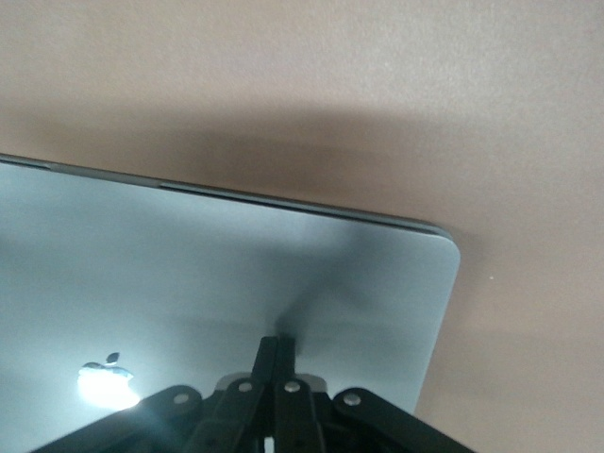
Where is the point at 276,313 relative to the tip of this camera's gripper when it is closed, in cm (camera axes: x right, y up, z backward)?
(-0.2, 2.1, -0.1)

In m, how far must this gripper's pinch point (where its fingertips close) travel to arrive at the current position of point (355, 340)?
0.035

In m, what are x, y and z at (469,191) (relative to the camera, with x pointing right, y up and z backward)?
(0.067, 0.015, -0.148)

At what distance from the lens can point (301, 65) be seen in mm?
141

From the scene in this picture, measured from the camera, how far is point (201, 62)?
14.6 centimetres

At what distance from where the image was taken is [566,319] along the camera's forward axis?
0.524 ft

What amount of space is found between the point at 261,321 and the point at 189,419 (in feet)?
0.215

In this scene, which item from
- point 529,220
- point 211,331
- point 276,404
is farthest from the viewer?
point 211,331

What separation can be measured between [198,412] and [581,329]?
0.163 meters

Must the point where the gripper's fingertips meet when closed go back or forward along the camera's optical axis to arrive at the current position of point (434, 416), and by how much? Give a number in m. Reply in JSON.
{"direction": "forward", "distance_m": 0.021}

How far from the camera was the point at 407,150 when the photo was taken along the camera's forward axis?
0.146 meters

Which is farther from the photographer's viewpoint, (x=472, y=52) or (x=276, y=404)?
(x=472, y=52)

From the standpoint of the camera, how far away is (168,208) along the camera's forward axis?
0.509 ft

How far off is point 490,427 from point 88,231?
217 millimetres

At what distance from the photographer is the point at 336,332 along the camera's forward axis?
164mm

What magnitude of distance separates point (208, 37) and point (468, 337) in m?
0.172

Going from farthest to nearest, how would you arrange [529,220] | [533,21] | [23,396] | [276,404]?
[23,396] > [529,220] > [533,21] > [276,404]

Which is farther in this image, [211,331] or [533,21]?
[211,331]

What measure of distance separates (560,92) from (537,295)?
0.084 m

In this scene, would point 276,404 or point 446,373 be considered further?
point 446,373

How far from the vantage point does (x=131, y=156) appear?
16.2 cm

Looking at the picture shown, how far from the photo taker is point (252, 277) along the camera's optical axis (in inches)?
6.35

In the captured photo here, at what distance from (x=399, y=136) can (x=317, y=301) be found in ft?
0.254

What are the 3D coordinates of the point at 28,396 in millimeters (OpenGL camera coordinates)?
(-151, -93, -199)

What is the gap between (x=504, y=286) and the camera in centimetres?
15.9

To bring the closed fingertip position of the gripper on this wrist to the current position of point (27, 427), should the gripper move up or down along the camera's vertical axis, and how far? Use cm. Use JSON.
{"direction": "down", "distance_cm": 5.4}

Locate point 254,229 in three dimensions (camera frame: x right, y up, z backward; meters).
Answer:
(-0.021, -0.001, -0.153)
